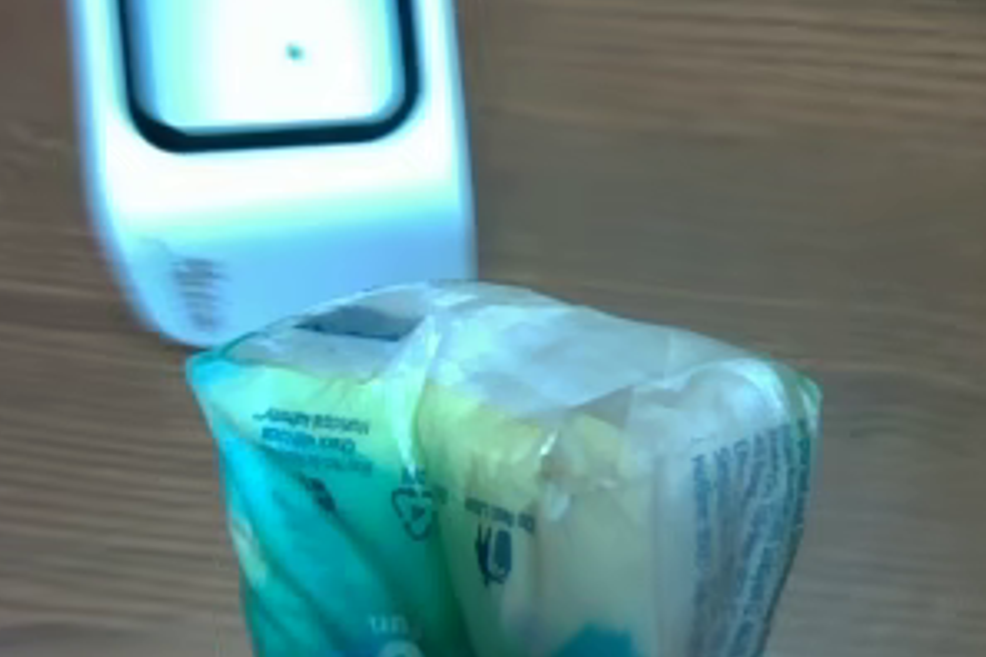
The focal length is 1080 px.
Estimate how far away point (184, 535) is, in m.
0.287
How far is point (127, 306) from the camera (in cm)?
30.7
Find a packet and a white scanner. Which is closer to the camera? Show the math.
Packet: pixel (552, 479), depth ~ 7.7 cm
White scanner: pixel (273, 131), depth ~ 25.9 cm
Depths: 7.7 < 25.9
Closer: packet
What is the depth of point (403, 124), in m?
0.264
